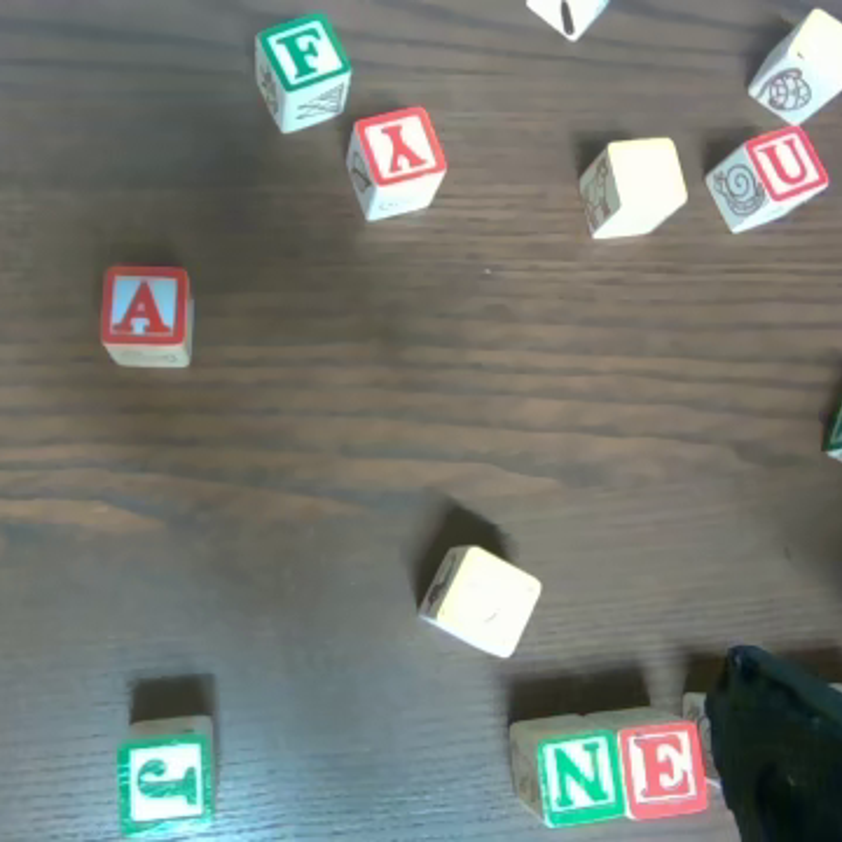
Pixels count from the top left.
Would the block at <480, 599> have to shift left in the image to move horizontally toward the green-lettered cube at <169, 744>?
yes
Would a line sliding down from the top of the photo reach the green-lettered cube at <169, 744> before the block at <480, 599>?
no
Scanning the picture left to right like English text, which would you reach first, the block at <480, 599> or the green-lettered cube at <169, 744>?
the green-lettered cube
